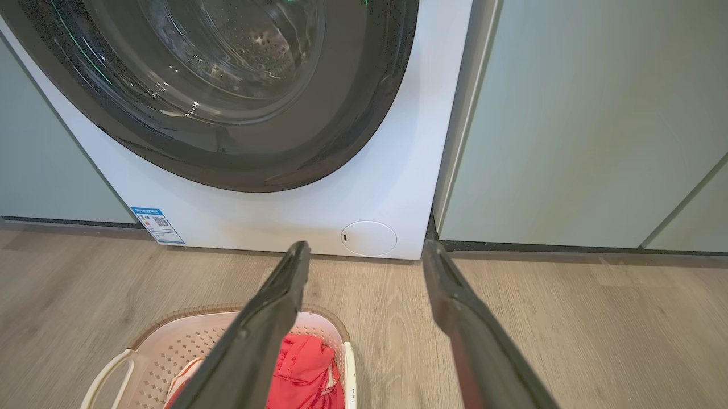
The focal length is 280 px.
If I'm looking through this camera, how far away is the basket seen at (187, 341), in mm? The estimated depth of the basket seen at (187, 341) from the camera is 413 millimetres.
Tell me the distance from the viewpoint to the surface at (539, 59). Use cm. The surface at (539, 59) is at a depth of 32.5 centimetres.
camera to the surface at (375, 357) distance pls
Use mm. Seen from the camera, the surface at (375, 357) lies at a depth of 485 millimetres.
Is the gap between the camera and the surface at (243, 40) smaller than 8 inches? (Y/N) N
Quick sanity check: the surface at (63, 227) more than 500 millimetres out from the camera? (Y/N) Y
